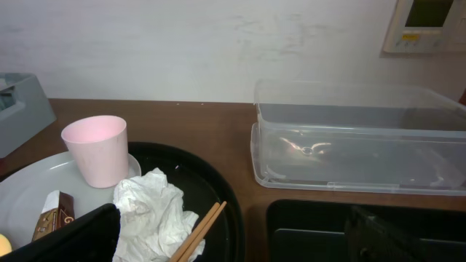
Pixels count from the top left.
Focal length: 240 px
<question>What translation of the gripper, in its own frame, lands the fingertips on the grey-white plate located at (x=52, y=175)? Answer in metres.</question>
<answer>left: 0.270 m / down: 0.137 m / forward: 0.219 m</answer>
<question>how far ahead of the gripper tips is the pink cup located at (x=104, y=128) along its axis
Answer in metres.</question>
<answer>around 0.239 m</answer>
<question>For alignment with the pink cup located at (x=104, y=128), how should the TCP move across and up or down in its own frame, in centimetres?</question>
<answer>left: 18.6 cm / down: 6.9 cm</answer>
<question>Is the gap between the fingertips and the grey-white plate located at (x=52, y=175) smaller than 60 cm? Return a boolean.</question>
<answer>true</answer>
